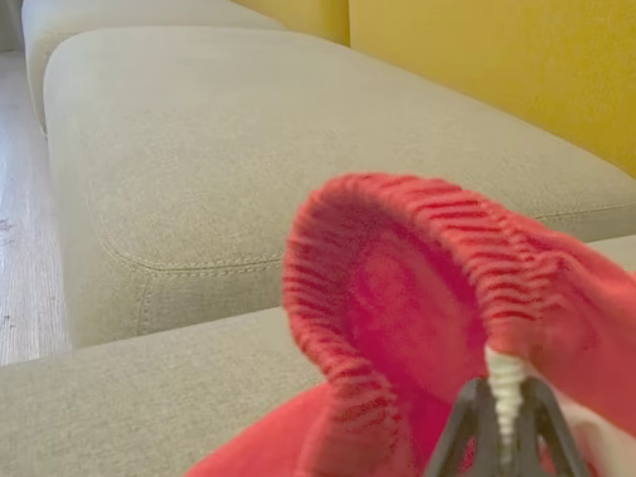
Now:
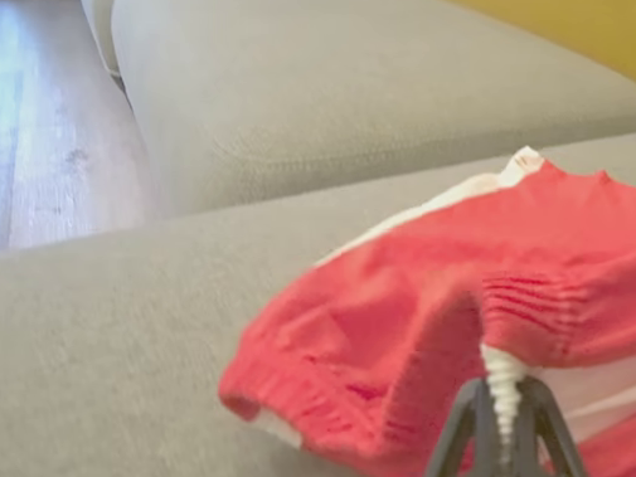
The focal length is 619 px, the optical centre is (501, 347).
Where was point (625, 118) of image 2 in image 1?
[611, 211]
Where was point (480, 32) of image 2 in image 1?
[446, 109]
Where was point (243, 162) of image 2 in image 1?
[137, 267]
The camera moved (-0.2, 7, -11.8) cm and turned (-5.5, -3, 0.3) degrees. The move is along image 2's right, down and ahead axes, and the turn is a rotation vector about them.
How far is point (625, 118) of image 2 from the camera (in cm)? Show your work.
In image 1: (611, 211)
Lens distortion: small
Without the rotation = (611, 211) rotated by (5.5, 3, -0.3) degrees = (647, 145)
Shift in y = 145 − 118 = 27 px
Pixels from centre = 145 − 347 = -202 px
Depth = (focal length × move down − pixels from centre × move ahead) / shift = (619 × 7 − (-202) × (-11.8)) / 27 = (4333 − 2383.6) / 27 = 1949.4 / 27 = 72.2 cm
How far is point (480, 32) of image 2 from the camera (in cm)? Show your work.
In image 1: (446, 109)
Lens distortion: small
Without the rotation = (446, 109) rotated by (5.5, 3, -0.3) degrees = (475, 39)
Shift in y = 39 − 32 = 7 px, too small to triangulate
Estimated depth ≈ 86.3 cm
